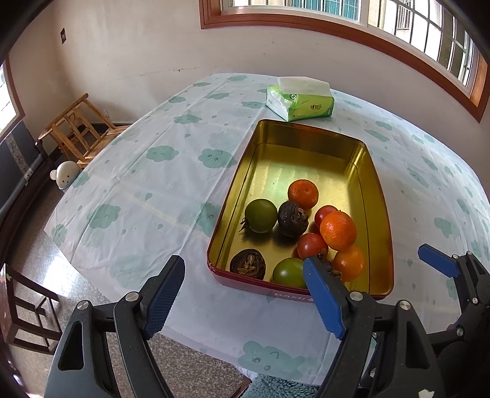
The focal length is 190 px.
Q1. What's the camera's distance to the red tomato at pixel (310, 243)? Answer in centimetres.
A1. 17.2 centimetres

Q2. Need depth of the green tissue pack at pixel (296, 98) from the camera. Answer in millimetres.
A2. 324 millimetres

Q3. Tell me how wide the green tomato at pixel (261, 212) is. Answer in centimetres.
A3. 3.3 centimetres

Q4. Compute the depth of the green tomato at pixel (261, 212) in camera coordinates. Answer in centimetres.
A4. 19.1 centimetres

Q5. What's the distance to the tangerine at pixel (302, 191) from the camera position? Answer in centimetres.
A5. 21.1 centimetres

